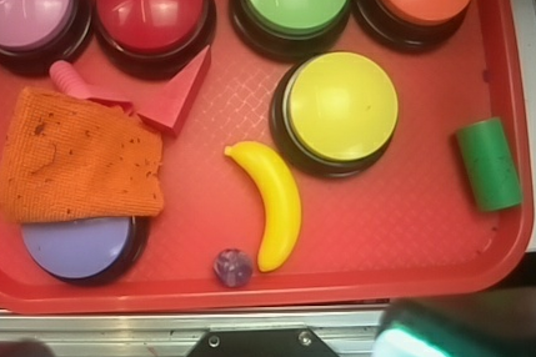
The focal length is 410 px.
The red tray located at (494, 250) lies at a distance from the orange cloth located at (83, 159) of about 0.287 m.
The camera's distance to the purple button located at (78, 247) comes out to 0.259 m.
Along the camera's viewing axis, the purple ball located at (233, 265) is 0.268 m out.
